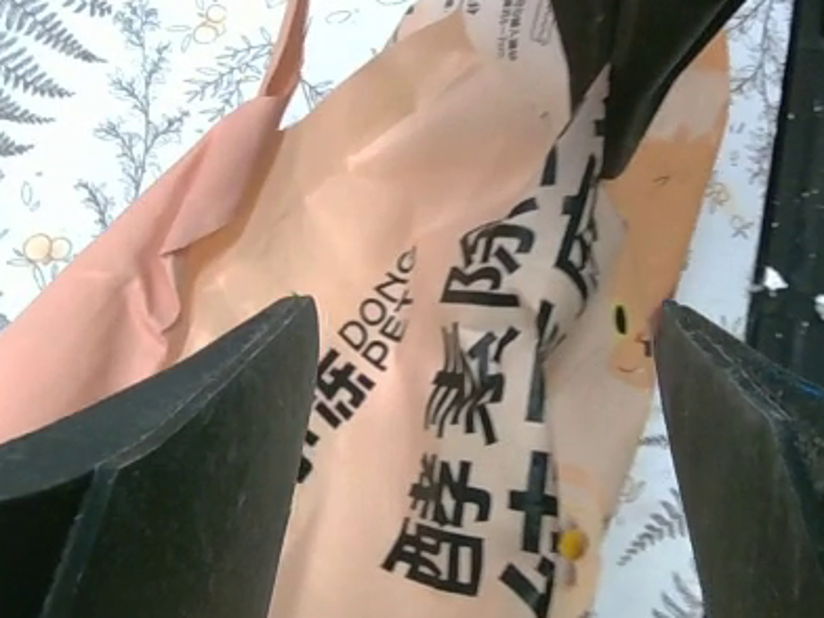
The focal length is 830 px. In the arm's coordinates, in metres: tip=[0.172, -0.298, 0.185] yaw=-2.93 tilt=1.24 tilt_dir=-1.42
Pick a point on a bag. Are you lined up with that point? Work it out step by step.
Bag: pixel (448, 404)
Where the gripper would land if lowered straight down: (480, 331)
Gap right in the image ≈ -0.005 m
Gap up in the image ≈ -0.013 m
Image right, in the arm's axes = (cos(yaw), sin(yaw)) = (cos(-2.93), sin(-2.93)) = (-0.978, -0.210)
Image up, in the arm's axes = (-sin(yaw), cos(yaw)) = (0.210, -0.978)
Move = gap right · image right + gap up · image up = -0.005 · (-0.978, -0.210) + (-0.013) · (0.210, -0.978) = (0.002, 0.014) m
New position = tip + move = (0.172, -0.298) + (0.002, 0.014) = (0.174, -0.284) m
Distance to move = √(0.002² + 0.014²) = 0.014 m
Lined up (within 0.02 m)? 0.014 < 0.02, so yes
